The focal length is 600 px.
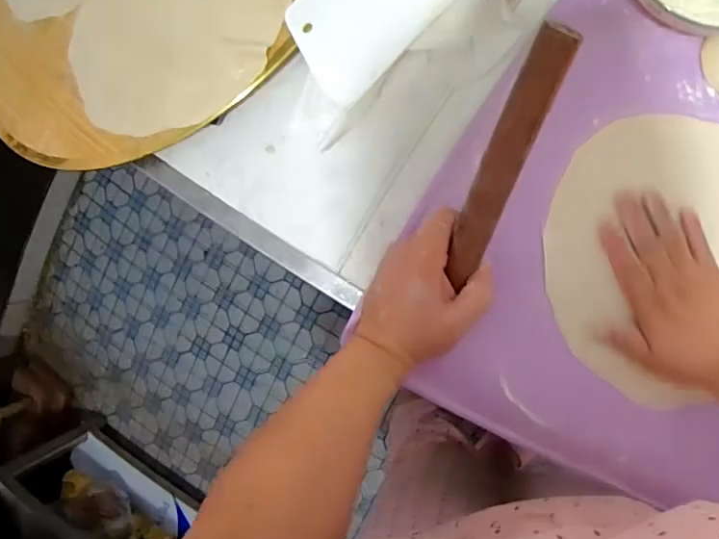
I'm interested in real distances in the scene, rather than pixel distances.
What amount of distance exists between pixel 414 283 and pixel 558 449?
19.3cm

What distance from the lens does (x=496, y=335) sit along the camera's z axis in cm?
45.0

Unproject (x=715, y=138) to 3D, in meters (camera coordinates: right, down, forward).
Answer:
(0.285, -0.115, 0.419)

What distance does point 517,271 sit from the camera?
44.6 centimetres

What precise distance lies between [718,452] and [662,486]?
0.059 m

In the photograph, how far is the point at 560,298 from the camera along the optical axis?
43.5 centimetres

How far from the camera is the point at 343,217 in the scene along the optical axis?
0.467m

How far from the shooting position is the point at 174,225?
1335mm

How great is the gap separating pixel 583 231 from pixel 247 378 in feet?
3.269

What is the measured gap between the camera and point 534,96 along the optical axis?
31.4 centimetres

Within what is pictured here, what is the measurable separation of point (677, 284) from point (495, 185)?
178 mm

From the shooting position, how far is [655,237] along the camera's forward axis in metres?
0.419

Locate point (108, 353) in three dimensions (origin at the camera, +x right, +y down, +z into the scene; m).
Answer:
(-0.641, 0.183, 1.375)

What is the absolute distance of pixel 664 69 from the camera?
424mm

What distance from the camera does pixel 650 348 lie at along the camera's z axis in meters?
0.404

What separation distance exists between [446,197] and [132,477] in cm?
111.6

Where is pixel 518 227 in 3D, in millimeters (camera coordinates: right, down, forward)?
(122, -33, 447)
